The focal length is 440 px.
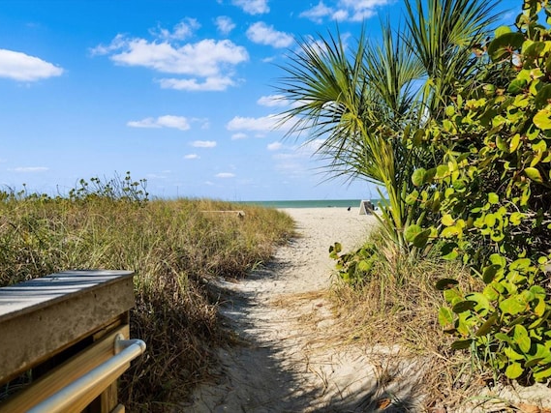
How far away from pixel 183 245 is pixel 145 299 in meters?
2.31

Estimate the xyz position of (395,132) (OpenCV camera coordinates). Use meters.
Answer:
(1.13, -0.69, 4.08)

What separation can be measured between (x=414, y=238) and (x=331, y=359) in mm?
1549

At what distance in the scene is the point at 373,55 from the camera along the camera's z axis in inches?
190

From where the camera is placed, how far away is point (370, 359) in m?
3.44

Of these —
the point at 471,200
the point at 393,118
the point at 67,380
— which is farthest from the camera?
the point at 393,118

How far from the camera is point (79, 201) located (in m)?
6.32

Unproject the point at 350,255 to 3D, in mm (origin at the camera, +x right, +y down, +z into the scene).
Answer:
(808, 535, 4728)

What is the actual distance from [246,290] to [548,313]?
4.17m

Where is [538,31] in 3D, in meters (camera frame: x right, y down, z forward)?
(1.34, -0.89, 2.20)

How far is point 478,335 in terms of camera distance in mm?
2081

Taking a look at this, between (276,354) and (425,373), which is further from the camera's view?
(276,354)

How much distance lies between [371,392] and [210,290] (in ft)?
8.01

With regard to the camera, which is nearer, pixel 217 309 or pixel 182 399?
pixel 182 399

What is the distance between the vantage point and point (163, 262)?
13.1 ft

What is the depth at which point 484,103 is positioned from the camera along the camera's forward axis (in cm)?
272

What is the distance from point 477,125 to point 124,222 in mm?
3748

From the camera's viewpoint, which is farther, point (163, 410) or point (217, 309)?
point (217, 309)

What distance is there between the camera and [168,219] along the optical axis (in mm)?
6452

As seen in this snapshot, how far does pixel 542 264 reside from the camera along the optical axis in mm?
2421

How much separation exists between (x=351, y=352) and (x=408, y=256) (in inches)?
44.1

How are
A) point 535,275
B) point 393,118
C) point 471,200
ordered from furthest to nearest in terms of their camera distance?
1. point 393,118
2. point 471,200
3. point 535,275

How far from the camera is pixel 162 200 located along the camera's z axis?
9348 mm
